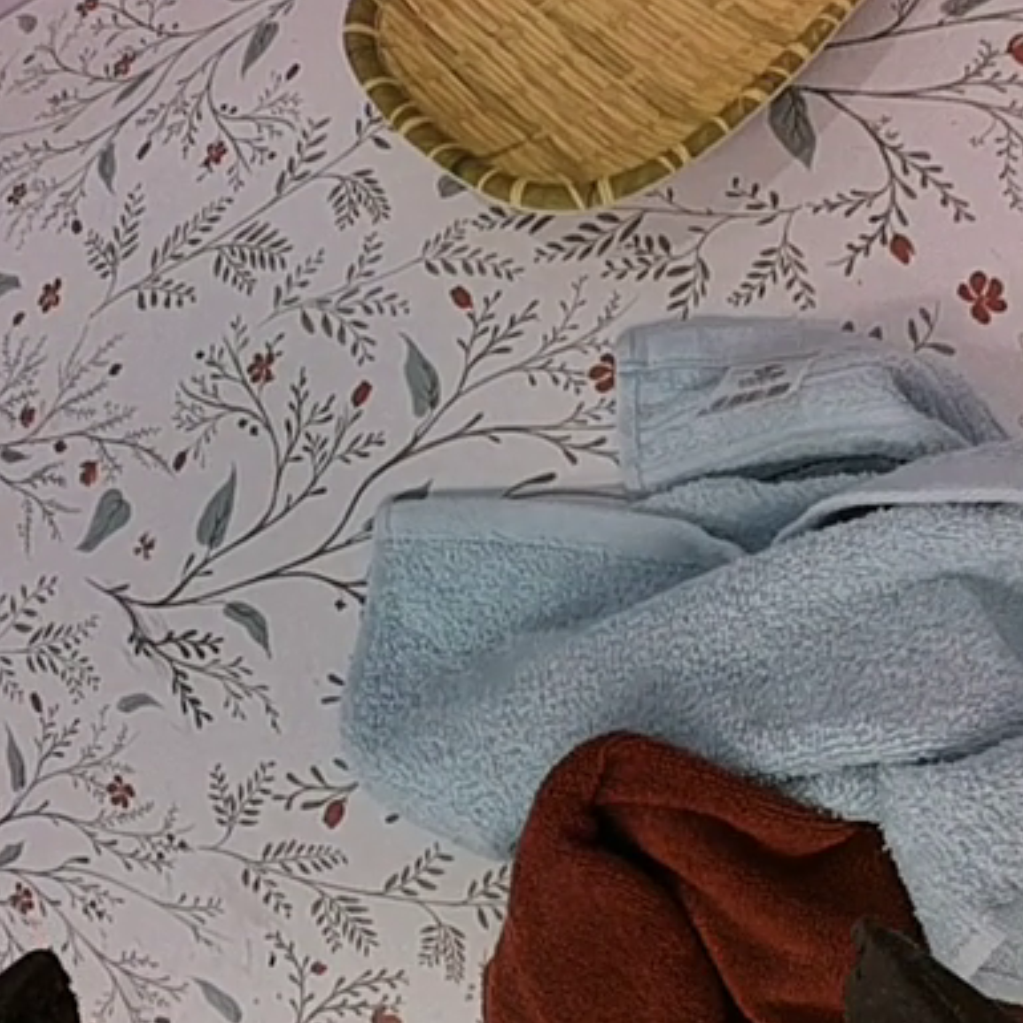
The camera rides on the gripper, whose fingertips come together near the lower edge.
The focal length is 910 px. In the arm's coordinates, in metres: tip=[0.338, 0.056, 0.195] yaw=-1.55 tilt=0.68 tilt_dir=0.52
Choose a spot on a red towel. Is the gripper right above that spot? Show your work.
Red towel: at (673, 960)
Going straight down, the gripper lands at: (638, 838)
Error right in the image ~ 0.008 m
Error up in the image ~ -0.029 m
Image right, in the arm's axes = (cos(yaw), sin(yaw)) = (cos(-1.55), sin(-1.55)) = (0.021, -1.000)
Image up, in the arm's axes = (-sin(yaw), cos(yaw)) = (1.000, 0.021)
Move = error right * image right + error up * image up = 0.008 * (0.021, -1.000) + (-0.029) * (1.000, 0.021) = (-0.029, -0.009) m
Goal = tip + move = (0.338, 0.056) + (-0.029, -0.009) = (0.309, 0.047) m
Length of the move = sqrt((-0.029)**2 + (-0.009)**2) = 0.030 m
Lined up (within 0.02 m)? 0.030 >= 0.02, so no
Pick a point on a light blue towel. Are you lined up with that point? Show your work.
Light blue towel: at (968, 636)
Going straight down, the gripper lands at: (638, 838)
Error right in the image ~ 0.080 m
Error up in the image ~ 0.042 m
Image right, in the arm's axes = (cos(yaw), sin(yaw)) = (cos(-1.55), sin(-1.55)) = (0.021, -1.000)
Image up, in the arm's axes = (-sin(yaw), cos(yaw)) = (1.000, 0.021)
Move = error right * image right + error up * image up = 0.080 * (0.021, -1.000) + 0.042 * (1.000, 0.021) = (0.044, -0.079) m
Goal = tip + move = (0.338, 0.056) + (0.044, -0.079) = (0.382, -0.023) m
Length of the move = sqrt(0.044**2 + (-0.079)**2) = 0.090 m
Lined up (within 0.02 m)? 0.090 >= 0.02, so no
